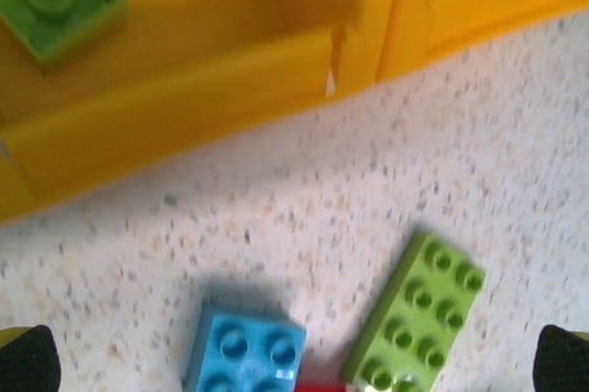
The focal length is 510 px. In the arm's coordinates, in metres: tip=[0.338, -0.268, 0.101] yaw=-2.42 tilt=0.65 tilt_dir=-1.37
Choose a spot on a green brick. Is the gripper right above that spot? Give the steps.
Green brick: pixel (395, 362)
Where the gripper would land: (210, 289)
Offset right in the image ≈ 0.066 m
Offset up in the image ≈ -0.029 m
Image right, in the arm's axes = (cos(yaw), sin(yaw)) = (cos(-2.42), sin(-2.42)) = (-0.751, -0.661)
Image up, in the arm's axes = (-sin(yaw), cos(yaw)) = (0.661, -0.751)
Move = offset right · image right + offset up · image up = 0.066 · (-0.751, -0.661) + (-0.029) · (0.661, -0.751) = (-0.069, -0.022) m
Goal = tip + move = (0.338, -0.268) + (-0.069, -0.022) = (0.269, -0.290) m
Length of the move = √((-0.069)² + (-0.022)²) = 0.072 m
Lined up (within 0.02 m)? 0.072 ≥ 0.02, so no
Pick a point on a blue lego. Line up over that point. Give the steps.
Blue lego: pixel (245, 360)
Where the gripper would land: (210, 289)
Offset right in the image ≈ 0.008 m
Offset up in the image ≈ -0.020 m
Image right, in the arm's axes = (cos(yaw), sin(yaw)) = (cos(-2.42), sin(-2.42)) = (-0.751, -0.661)
Image up, in the arm's axes = (-sin(yaw), cos(yaw)) = (0.661, -0.751)
Move = offset right · image right + offset up · image up = 0.008 · (-0.751, -0.661) + (-0.020) · (0.661, -0.751) = (-0.019, 0.010) m
Goal = tip + move = (0.338, -0.268) + (-0.019, 0.010) = (0.319, -0.258) m
Length of the move = √((-0.019)² + 0.010²) = 0.021 m
Lined up before the move (within 0.02 m)? 0.021 ≥ 0.02, so no
